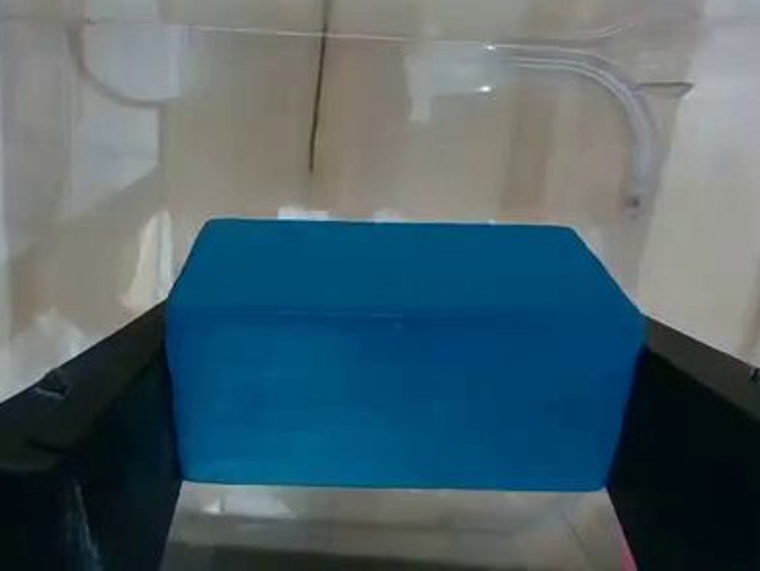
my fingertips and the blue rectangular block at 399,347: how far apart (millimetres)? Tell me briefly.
From the end effector fingertips to the blue rectangular block at 399,347 it is 28 mm.
